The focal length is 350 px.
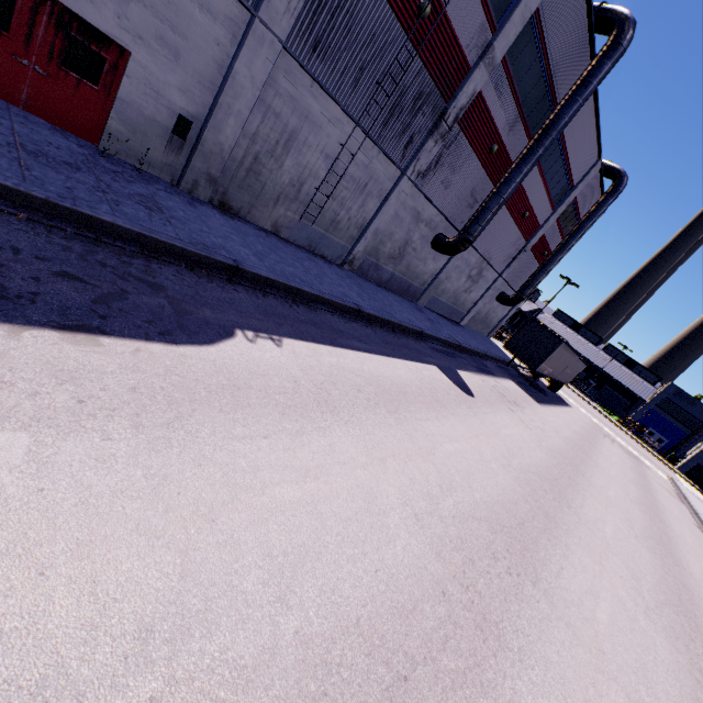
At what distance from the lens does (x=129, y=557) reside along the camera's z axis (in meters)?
2.65

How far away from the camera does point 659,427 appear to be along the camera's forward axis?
58.2 m

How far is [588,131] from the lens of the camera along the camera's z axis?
862 inches

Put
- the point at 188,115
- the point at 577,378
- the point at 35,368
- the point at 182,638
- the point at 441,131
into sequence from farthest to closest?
1. the point at 577,378
2. the point at 441,131
3. the point at 188,115
4. the point at 35,368
5. the point at 182,638

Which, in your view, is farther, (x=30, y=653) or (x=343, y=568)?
(x=343, y=568)

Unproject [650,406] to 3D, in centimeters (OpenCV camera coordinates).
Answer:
(5019, 930, 5894)

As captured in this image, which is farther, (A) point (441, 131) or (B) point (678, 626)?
(A) point (441, 131)

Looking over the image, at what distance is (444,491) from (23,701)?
5.61 meters

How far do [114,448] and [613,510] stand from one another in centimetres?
1528

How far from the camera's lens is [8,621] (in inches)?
80.7

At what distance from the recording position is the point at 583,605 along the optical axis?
6039 millimetres

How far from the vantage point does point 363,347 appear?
10.0 m

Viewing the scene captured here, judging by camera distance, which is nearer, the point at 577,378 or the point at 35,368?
the point at 35,368

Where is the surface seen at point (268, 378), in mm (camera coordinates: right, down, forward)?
(-1363, 442, 5777)

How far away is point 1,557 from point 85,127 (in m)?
10.5

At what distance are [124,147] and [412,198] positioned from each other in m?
11.9

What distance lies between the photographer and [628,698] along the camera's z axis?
4820 millimetres

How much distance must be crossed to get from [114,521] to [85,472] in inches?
19.9

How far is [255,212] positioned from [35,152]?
265 inches

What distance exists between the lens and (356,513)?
4.50 m

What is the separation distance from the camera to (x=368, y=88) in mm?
12172

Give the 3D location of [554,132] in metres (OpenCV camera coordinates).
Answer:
(9.75, -10.54, 16.91)

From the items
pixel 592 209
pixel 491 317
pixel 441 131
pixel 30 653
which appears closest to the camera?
pixel 30 653
